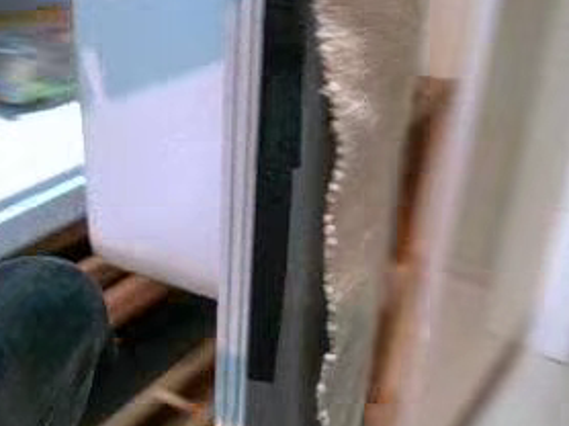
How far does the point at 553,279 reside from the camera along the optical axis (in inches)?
50.77

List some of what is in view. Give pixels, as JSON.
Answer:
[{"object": "woven cloth", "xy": [381, 56]}]

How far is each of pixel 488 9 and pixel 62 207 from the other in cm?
44.8

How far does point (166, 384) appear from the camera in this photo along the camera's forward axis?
622 mm

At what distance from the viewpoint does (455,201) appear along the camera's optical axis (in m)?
0.787

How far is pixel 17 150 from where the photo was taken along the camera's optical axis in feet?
1.397

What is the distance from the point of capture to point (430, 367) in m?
0.909

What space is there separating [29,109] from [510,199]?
623mm

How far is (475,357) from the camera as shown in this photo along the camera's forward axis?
1078 millimetres

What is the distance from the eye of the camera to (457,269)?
0.864m

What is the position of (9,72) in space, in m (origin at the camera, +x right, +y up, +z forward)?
(-0.162, 0.082, 0.490)

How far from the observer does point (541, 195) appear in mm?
1063

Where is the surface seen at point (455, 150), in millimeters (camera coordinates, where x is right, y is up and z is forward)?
(157, 58, 759)

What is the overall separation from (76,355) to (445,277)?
0.769 metres
